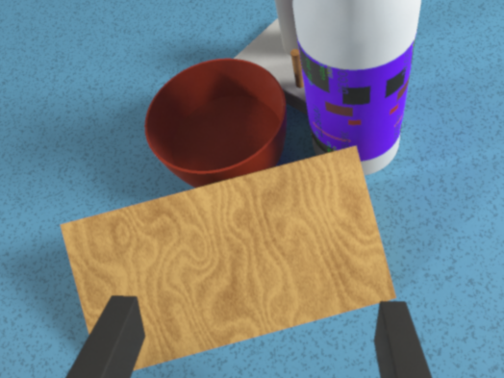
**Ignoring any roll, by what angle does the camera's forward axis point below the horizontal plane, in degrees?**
Roughly 60 degrees.

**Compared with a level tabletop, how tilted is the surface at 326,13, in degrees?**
Roughly 68 degrees.

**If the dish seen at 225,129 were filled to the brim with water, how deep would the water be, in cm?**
Roughly 2.7 centimeters.

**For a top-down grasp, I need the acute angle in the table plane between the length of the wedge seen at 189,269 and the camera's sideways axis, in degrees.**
Roughly 11 degrees.

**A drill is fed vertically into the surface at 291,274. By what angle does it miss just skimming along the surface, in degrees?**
Roughly 57 degrees.

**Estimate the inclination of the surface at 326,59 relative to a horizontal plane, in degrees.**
Roughly 90 degrees.

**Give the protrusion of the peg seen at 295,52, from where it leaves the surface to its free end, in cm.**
Roughly 2.6 centimeters.

